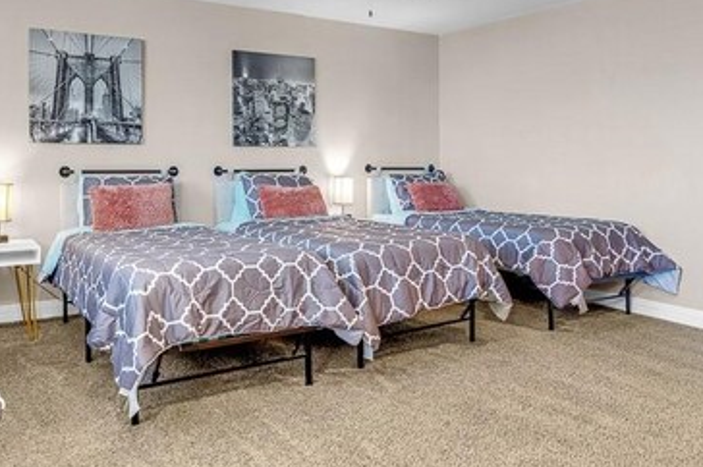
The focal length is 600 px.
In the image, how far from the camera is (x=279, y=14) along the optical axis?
5.36m

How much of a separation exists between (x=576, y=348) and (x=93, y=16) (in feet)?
13.8

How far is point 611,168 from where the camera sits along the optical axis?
5256mm

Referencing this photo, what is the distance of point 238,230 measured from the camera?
4616 mm

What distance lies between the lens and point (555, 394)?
3.26 metres

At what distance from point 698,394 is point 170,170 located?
376cm

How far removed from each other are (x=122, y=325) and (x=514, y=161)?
4.37 metres

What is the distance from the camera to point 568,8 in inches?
214

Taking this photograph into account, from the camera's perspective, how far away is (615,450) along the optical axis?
2.66 metres

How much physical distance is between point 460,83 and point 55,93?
4086mm

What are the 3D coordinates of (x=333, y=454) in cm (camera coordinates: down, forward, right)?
(88, 249, -9)

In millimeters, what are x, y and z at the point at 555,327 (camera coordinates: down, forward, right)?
(648, 4567, 1417)

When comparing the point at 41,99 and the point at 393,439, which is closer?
the point at 393,439

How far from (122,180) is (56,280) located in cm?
92

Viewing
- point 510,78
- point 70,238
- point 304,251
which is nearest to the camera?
point 304,251

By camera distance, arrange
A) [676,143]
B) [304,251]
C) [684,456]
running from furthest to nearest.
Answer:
[676,143], [304,251], [684,456]

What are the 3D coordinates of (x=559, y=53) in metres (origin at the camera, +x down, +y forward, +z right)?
(-1.64, 5.54, 1.83)

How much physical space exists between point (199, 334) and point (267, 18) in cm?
351

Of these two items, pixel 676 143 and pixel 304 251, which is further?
pixel 676 143

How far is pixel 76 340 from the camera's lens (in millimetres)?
3845

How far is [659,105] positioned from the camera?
4902mm

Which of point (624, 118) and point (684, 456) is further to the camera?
point (624, 118)

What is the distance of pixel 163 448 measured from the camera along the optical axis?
96.9 inches
